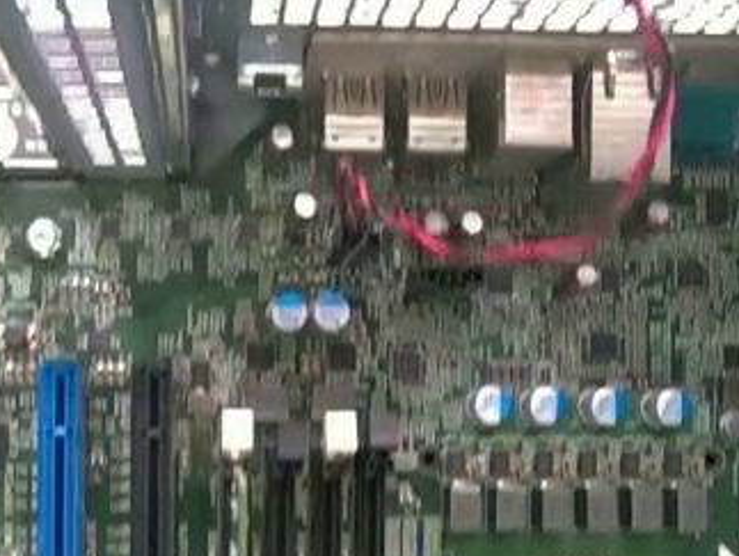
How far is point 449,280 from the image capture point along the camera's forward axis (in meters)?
0.209

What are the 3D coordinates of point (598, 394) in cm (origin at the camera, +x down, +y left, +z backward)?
(2.7, -5.1, -21.2)

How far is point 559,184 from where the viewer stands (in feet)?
0.699

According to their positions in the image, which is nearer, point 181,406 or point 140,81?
point 140,81

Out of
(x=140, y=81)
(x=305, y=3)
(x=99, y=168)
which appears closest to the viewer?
(x=140, y=81)

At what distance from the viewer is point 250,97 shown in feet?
0.670

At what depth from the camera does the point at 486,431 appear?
21.3 centimetres

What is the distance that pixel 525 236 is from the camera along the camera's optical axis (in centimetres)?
22.2

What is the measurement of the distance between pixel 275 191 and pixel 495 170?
5.0 cm

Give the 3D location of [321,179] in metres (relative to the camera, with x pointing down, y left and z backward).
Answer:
(-0.022, 0.012, -0.214)

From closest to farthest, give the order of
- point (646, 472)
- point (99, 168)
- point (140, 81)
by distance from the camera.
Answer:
point (140, 81) < point (99, 168) < point (646, 472)

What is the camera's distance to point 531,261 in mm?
221

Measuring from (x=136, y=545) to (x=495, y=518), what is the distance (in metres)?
0.082

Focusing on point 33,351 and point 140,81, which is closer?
point 140,81

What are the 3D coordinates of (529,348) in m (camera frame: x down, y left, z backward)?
(0.017, -0.037, -0.218)

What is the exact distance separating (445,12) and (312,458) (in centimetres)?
9.5

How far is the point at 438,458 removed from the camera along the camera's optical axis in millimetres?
211

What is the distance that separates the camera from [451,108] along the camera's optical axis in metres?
0.205

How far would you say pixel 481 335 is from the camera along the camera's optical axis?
217mm

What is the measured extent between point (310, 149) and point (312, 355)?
48mm

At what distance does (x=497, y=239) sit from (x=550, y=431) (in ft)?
0.153

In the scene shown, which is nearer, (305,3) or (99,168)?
(305,3)
